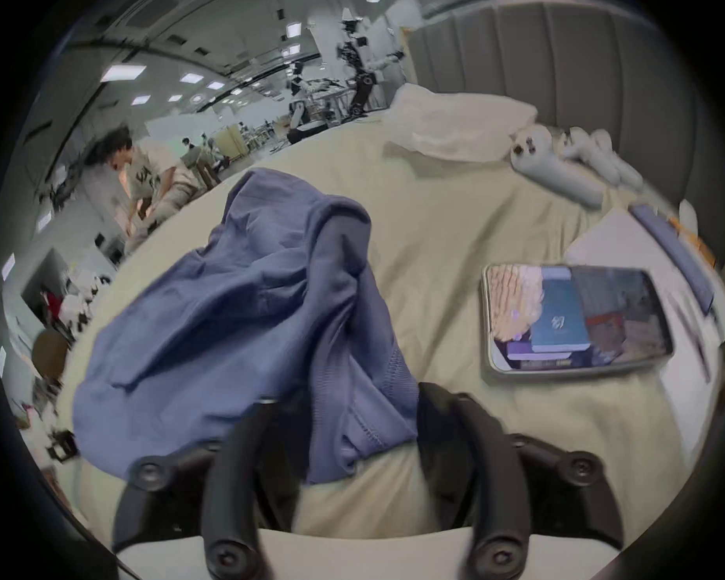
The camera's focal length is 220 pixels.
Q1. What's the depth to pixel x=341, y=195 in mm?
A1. approximately 227 millimeters

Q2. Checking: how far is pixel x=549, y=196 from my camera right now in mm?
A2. approximately 154 millimeters

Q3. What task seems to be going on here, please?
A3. The gripper seems to be handling a piece of blue fabric, perhaps to fold it or pick it up.

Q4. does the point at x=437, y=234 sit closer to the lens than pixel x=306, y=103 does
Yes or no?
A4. yes

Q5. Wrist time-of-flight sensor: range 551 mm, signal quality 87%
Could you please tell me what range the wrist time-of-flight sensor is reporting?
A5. The wrist time-of-flight sensor is reporting a range of 551 mm.

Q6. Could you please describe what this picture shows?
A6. A black two-fingered gripper is at a crumpled blue cloth on a pale yellow sheeted surface, with a phone-like device showing a picture on its screen to the right and a large room with people and robotic equipment in the background.

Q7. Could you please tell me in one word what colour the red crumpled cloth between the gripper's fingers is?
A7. Blue

